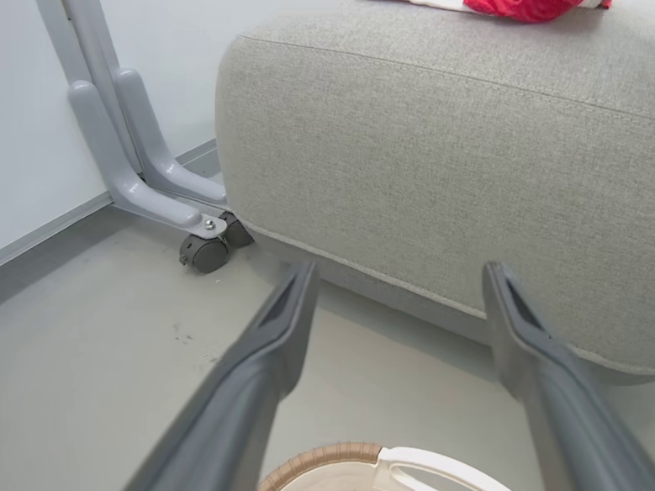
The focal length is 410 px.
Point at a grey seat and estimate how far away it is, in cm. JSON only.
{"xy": [568, 148], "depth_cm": 30.0}
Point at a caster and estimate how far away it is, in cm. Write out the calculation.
Position in the image: (203, 253)
Edges: (179, 251), (228, 257)
Span in pixels = √((228 − 179)² + (257 − 251)²) = 49 px
Real span ≈ 6.5 cm
Distance from the camera = focal length × real span ÷ span in pixels = 410 × 6.5 ÷ 49 = 54.4 cm
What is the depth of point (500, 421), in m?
0.448
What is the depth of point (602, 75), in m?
0.304
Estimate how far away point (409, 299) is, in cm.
45.4
